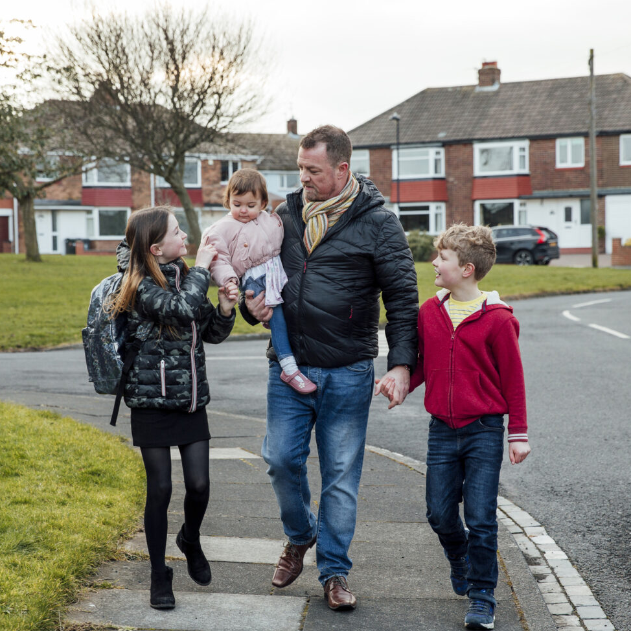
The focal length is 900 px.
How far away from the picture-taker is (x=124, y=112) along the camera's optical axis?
100ft

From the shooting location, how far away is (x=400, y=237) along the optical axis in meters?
4.04

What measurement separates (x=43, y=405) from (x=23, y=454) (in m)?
2.69

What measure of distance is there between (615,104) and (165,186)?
26.0m

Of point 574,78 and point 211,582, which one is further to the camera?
point 574,78

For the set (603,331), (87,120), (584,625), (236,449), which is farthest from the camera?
(87,120)

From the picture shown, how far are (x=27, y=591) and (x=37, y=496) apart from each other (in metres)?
1.54

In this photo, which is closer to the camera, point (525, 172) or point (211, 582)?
point (211, 582)

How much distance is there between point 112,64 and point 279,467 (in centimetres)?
2804

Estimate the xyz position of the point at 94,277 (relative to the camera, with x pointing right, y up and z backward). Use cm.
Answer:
(-669, 115, -2708)

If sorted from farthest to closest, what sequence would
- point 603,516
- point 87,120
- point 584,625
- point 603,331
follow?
point 87,120 > point 603,331 > point 603,516 > point 584,625

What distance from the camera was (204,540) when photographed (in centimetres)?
478

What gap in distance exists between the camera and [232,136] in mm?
32574

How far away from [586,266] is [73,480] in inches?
1258

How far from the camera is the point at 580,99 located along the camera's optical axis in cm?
4783

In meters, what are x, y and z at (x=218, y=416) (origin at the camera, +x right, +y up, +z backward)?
(-0.93, -0.97, -8.61)

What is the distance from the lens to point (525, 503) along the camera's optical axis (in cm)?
583

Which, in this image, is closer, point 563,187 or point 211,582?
point 211,582

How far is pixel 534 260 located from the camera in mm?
36657

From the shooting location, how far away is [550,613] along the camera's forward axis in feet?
13.2

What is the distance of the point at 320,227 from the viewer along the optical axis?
4.00 meters

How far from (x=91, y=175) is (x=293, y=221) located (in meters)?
52.6

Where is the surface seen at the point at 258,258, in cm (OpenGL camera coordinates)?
(-26, 26, -402)
